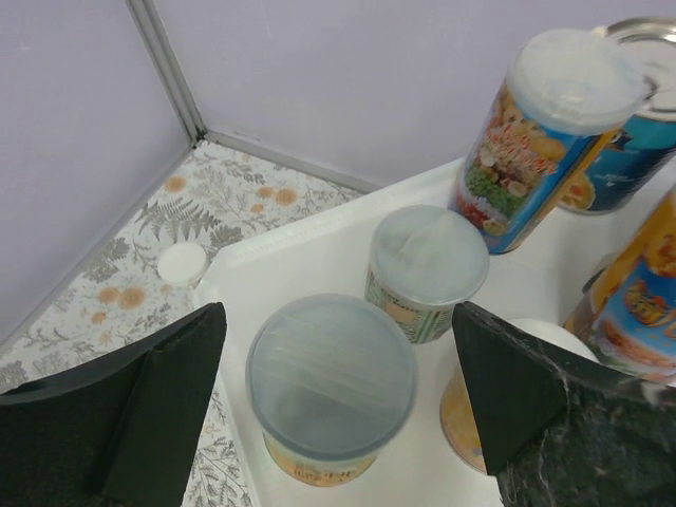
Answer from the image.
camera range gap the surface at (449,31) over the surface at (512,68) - 27.5 cm
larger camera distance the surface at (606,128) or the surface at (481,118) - the surface at (481,118)
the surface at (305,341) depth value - 18.2 cm
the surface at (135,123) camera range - 73.2 cm
